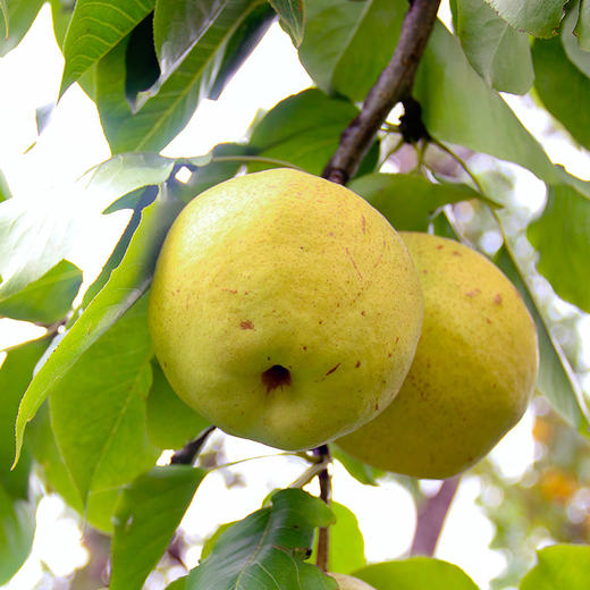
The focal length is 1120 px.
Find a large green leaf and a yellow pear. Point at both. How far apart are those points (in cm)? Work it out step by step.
Large green leaf: at (103, 304), depth: about 31.5 cm
Yellow pear: at (285, 308), depth: about 30.3 cm
Gap across the image: about 5.1 cm
Depth gap = 31.5 - 30.3 = 1.2 cm
Straight-line distance = sqrt(gap across the image^2 + depth gap^2) = sqrt(5.1^2 + 1.2^2) = 5.2 cm
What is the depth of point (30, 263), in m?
0.31
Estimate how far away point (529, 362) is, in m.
0.40
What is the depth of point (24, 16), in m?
0.42
